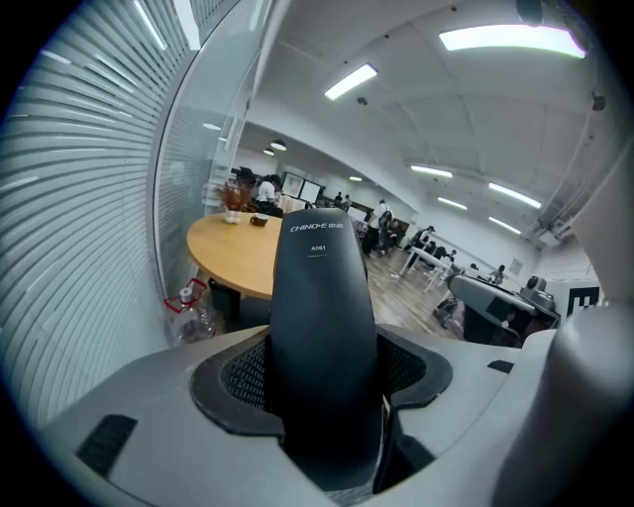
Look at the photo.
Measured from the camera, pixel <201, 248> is 19.8 in away.
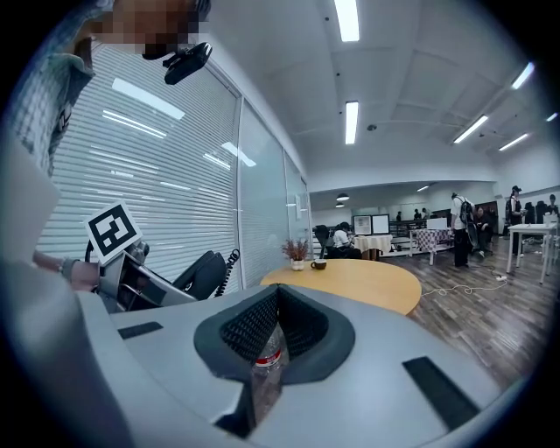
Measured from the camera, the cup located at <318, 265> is 39.0 in away.
